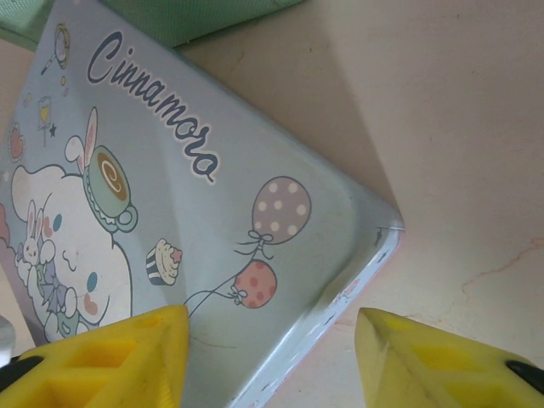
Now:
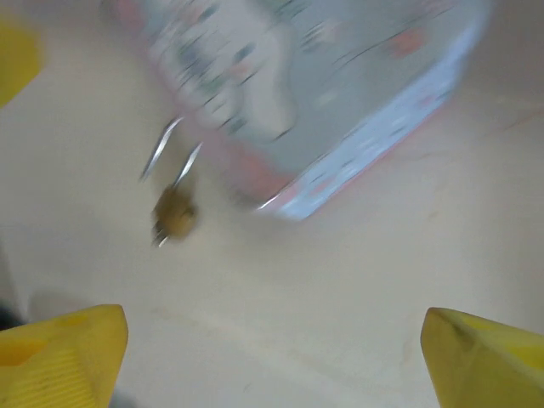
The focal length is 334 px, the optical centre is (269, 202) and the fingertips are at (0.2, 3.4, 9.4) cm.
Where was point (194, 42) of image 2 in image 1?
[50, 263]
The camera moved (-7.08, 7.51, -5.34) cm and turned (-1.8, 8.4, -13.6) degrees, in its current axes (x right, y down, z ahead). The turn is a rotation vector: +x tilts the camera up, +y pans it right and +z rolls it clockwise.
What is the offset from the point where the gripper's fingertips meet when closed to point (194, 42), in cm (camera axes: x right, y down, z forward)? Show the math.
In image 1: (50, 263)
Lens distortion: small
With the camera's turn undone = (50, 263) rotated by (1.8, -8.4, 13.6) degrees = (-35, 193)
Disparity in x = -35 - 194 = -229 px
Pixels from centre = -35 - 269 = -304 px
Depth = (focal length * move right - pixels from centre * move ahead) / disparity = (334 * (-7.08) - (-304) * (-5.34)) / (-229) = (-2364.72 - 1623.36) / (-229) = -3988.08 / (-229) = 17.4 cm
Right of the camera = (x - centre x) * depth / focal length = (194 - 269) * 17.4 / 334 = -3.9 cm
Down from the camera = (y - centre y) * depth / focal length = (42 - 202) * 17.4 / 334 = -8.3 cm
Offset = (right, down, depth) - fingertips = (-3.9, -8.3, 17.4) - (0.2, 3.4, 9.4) = (-4.1, -11.7, 8.0) cm
Would the fingertips close on that exact spot? no
